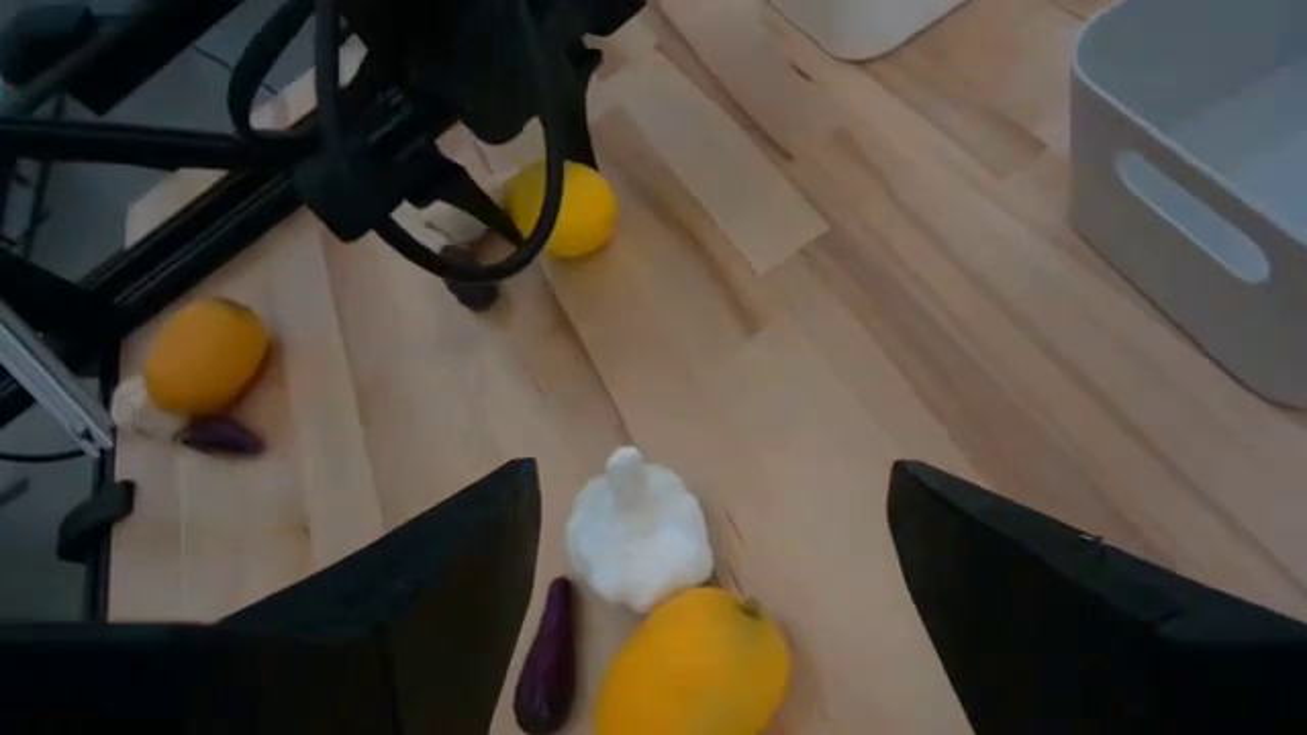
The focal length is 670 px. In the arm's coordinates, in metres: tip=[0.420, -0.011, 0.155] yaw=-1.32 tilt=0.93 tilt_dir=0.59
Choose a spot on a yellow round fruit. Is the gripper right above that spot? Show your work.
Yellow round fruit: pixel (587, 213)
Spot straight below the gripper: (872, 622)
Gap right in the picture: about -0.110 m
Gap up in the picture: about 0.204 m
Picture right, in the arm's axes = (cos(yaw), sin(yaw)) = (cos(-1.32), sin(-1.32)) = (0.248, -0.969)
Picture up, in the arm's axes = (-sin(yaw), cos(yaw)) = (0.969, 0.248)
Move = gap right * picture right + gap up * picture up = -0.110 * (0.248, -0.969) + 0.204 * (0.969, 0.248) = (0.170, 0.157) m
Goal = tip + move = (0.420, -0.011) + (0.170, 0.157) = (0.590, 0.146) m
Distance to move = sqrt(0.170^2 + 0.157^2) = 0.231 m
Lined up (within 0.02 m)? 0.231 >= 0.02, so no
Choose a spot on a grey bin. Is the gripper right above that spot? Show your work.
Grey bin: pixel (1191, 64)
Spot straight below the gripper: (872, 622)
Gap right in the picture: about 0.148 m
Gap up in the picture: about 0.184 m
Picture right, in the arm's axes = (cos(yaw), sin(yaw)) = (cos(-1.32), sin(-1.32)) = (0.248, -0.969)
Picture up, in the arm's axes = (-sin(yaw), cos(yaw)) = (0.969, 0.248)
Move = gap right * picture right + gap up * picture up = 0.148 * (0.248, -0.969) + 0.184 * (0.969, 0.248) = (0.215, -0.098) m
Goal = tip + move = (0.420, -0.011) + (0.215, -0.098) = (0.635, -0.109) m
Distance to move = sqrt(0.215^2 + (-0.098)^2) = 0.236 m
Lined up (within 0.02 m)? 0.236 >= 0.02, so no
